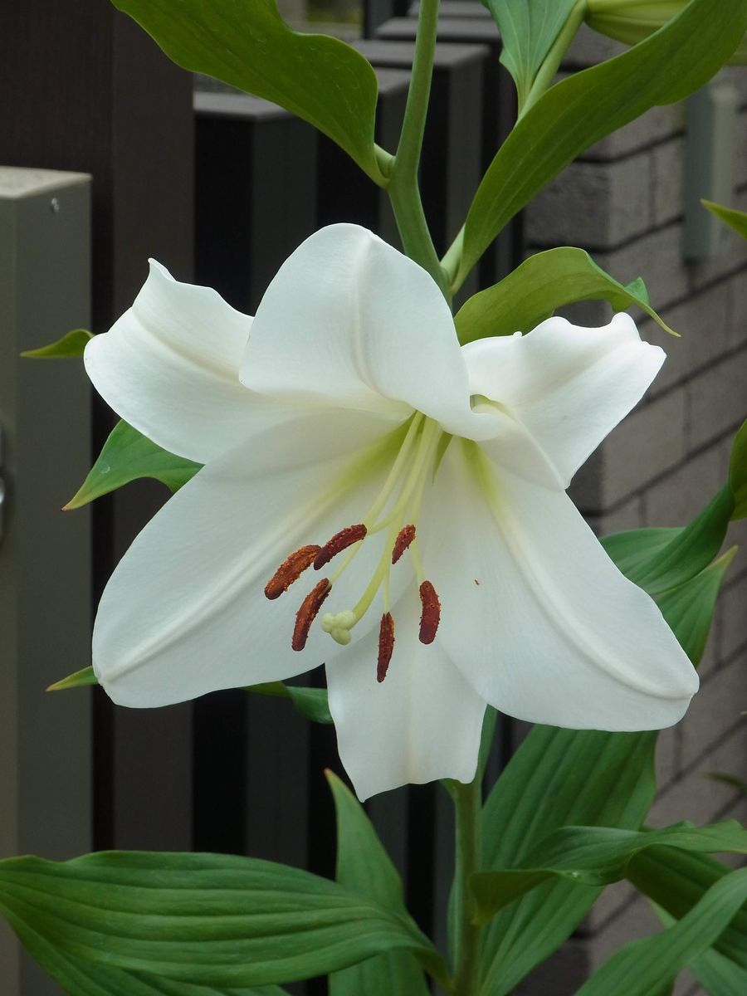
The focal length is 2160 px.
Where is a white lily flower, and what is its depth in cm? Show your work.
Location: (369, 494)
Endpoints: (90, 344), (688, 698)
Apparent size = √((688 − 90)² + (698 − 344)²) = 695 px
Actual size ≈ 19.6 cm
Depth = focal length × actual size ÷ apparent size = 2160 × 19.6 ÷ 695 = 60.9 cm
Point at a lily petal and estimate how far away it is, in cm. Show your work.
Location: (231, 562)
Endpoints: (114, 699), (374, 418)
Apparent size = √((374 − 114)² + (699 − 418)²) = 383 px
Actual size ≈ 11.1 cm
Depth = focal length × actual size ÷ apparent size = 2160 × 11.1 ÷ 383 = 62.6 cm
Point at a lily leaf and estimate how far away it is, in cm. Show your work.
Location: (546, 294)
Endpoints: (458, 312), (639, 278)
Apparent size = √((639 − 458)² + (312 − 278)²) = 184 px
Actual size ≈ 5.1 cm
Depth = focal length × actual size ÷ apparent size = 2160 × 5.1 ÷ 184 = 59.9 cm
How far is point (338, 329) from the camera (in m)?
0.57
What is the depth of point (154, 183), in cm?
92.6
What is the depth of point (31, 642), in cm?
90.1
